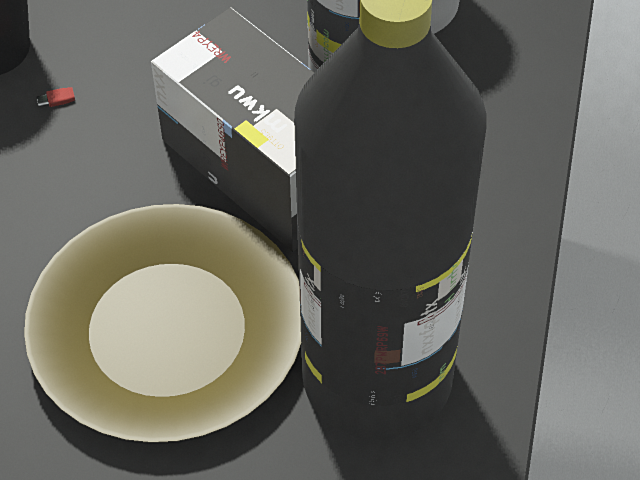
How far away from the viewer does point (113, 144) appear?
976 mm

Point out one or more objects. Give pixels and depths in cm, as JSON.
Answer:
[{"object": "box", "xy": [235, 116], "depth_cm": 88.8}, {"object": "plug", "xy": [56, 97], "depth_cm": 99.3}]

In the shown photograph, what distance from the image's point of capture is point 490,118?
987 millimetres

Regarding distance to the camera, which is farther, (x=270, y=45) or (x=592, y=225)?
(x=592, y=225)

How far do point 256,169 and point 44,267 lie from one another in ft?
0.481

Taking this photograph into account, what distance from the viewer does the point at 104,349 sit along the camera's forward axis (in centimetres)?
88.2

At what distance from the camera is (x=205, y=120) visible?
0.906 meters

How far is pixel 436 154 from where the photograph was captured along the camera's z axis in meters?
0.658

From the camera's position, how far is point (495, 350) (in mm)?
885

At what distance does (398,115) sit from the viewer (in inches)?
25.37

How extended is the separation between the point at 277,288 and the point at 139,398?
0.345 feet

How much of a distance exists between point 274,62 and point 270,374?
192mm

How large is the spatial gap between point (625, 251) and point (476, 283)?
112.2 cm

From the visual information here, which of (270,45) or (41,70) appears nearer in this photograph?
(270,45)

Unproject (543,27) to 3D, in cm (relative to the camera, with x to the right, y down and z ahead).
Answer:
(15.4, -14.6, 103.3)

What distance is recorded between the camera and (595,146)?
6.866 feet

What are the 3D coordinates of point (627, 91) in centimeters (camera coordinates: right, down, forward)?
(44.0, -21.2, 215.0)

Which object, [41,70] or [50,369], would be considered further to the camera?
[41,70]
